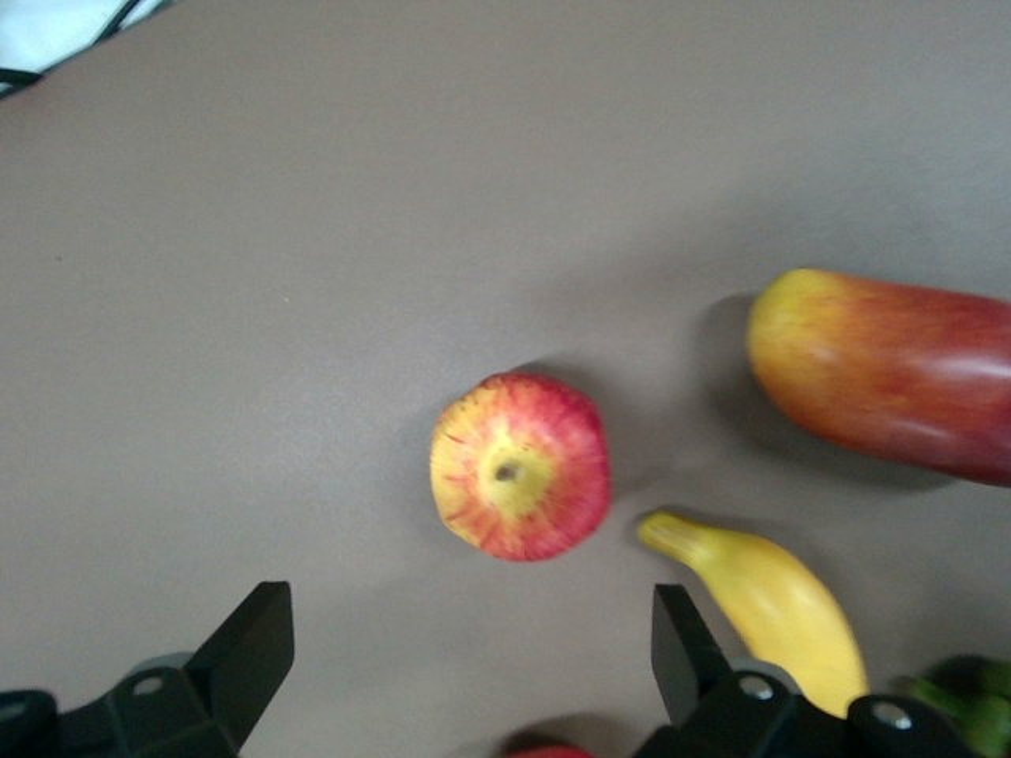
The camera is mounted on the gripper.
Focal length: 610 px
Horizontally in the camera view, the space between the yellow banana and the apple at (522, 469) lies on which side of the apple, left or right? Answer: Right.
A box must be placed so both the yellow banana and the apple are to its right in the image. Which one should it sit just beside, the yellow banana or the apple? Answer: The apple.
